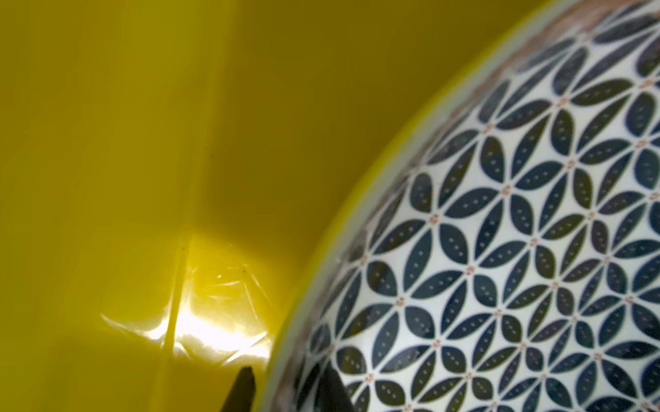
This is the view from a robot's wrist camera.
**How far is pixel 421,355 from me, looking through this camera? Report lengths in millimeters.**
About 134 millimeters

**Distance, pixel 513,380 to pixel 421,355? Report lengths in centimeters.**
About 4.4 centimeters

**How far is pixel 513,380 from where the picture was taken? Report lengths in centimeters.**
About 15.0 centimeters

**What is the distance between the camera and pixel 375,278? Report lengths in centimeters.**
About 11.5 centimeters

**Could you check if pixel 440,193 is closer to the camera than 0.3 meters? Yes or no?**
Yes

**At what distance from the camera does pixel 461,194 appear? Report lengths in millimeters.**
About 119 millimeters

